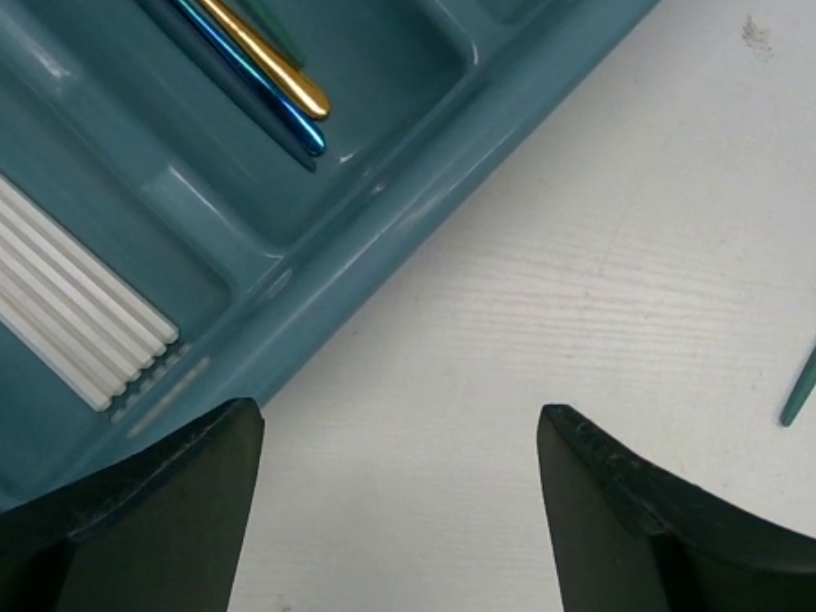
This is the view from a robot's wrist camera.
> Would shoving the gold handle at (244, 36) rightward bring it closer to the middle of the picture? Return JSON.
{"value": "yes"}
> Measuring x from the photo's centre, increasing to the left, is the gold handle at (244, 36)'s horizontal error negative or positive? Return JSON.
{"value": "positive"}
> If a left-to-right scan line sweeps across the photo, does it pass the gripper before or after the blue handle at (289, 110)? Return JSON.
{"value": "after"}
